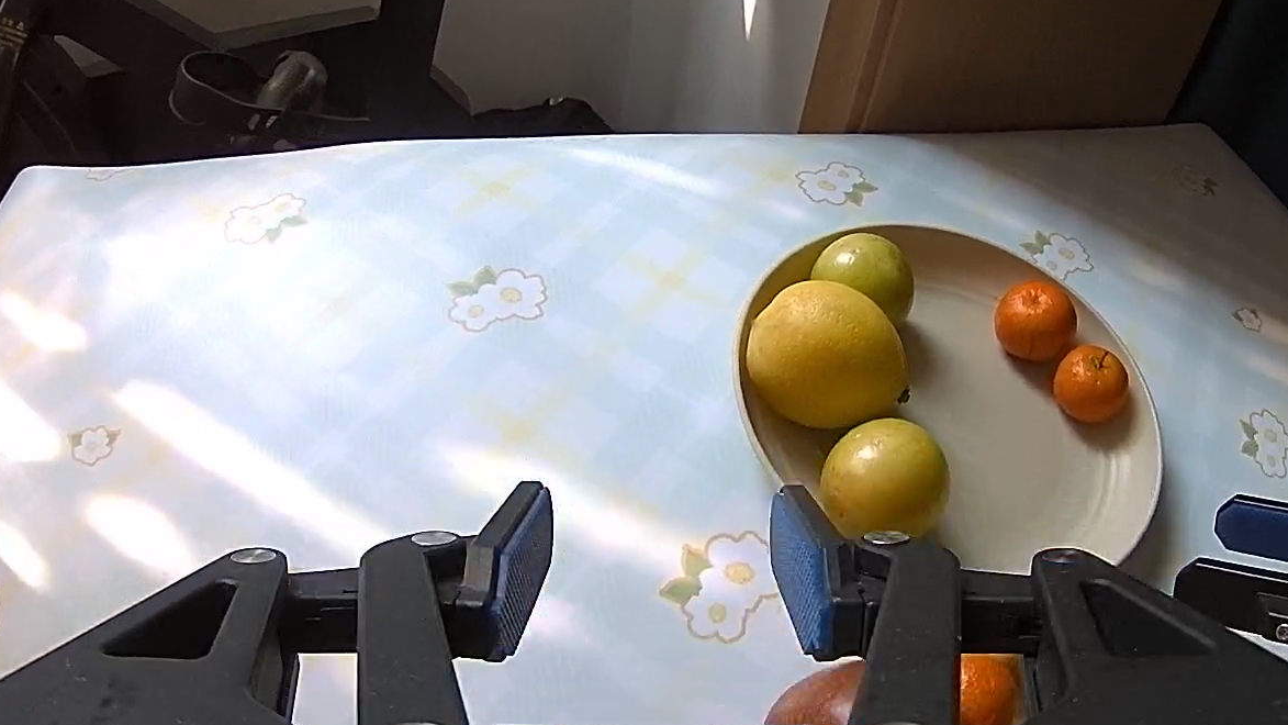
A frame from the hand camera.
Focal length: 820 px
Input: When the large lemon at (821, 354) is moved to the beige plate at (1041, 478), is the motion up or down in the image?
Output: down
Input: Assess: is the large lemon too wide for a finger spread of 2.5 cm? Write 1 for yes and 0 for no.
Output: 1
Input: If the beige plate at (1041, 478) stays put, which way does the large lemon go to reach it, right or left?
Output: right
